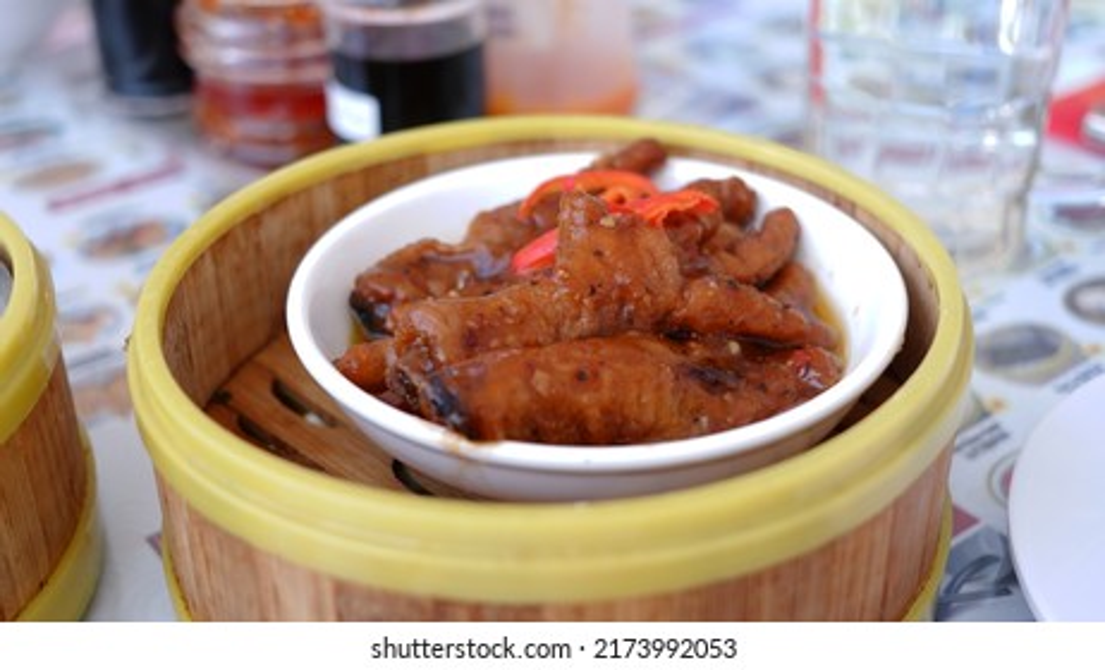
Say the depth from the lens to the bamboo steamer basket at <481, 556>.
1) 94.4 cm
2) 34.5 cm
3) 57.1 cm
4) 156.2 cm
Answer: 2)
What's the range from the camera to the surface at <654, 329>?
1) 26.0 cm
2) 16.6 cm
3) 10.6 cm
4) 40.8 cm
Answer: 4)
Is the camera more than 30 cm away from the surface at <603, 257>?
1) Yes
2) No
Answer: 1)
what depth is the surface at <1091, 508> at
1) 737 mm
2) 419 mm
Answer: 2)
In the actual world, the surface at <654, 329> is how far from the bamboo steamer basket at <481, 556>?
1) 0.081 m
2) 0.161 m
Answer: 1)
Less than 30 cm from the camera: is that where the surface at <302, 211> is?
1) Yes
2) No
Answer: 2)
